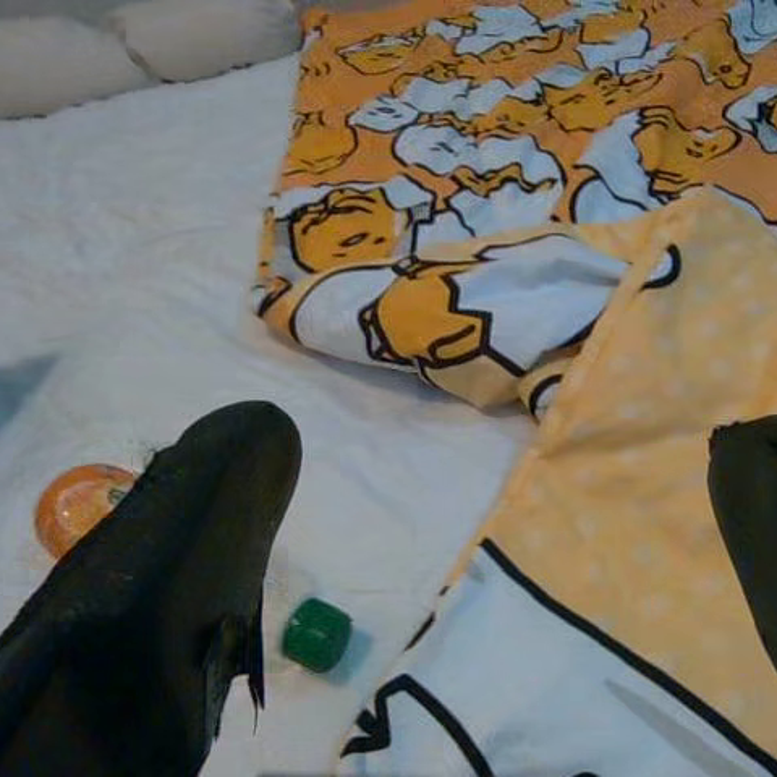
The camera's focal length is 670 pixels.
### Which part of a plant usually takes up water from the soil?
The roots

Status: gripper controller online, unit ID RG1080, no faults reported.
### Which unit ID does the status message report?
RG1080

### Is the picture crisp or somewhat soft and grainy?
The picture is somewhat soft and grainy, with little fine detail.

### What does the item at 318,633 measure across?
2.9 centimetres

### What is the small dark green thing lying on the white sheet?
It is a small, shiny green block-like object with rounded edges, though exactly what it is isn't clear.

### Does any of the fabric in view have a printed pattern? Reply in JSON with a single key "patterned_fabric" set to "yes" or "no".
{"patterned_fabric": "yes"}

